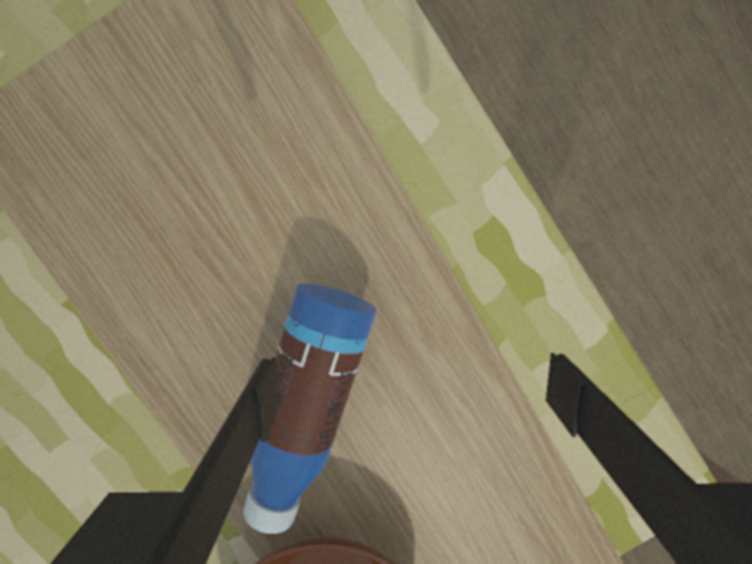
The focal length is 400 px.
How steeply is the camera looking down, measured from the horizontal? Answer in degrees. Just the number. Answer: 82
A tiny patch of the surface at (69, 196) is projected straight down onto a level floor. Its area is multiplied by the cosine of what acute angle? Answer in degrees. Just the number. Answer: 0
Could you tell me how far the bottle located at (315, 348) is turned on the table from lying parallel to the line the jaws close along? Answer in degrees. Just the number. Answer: 71
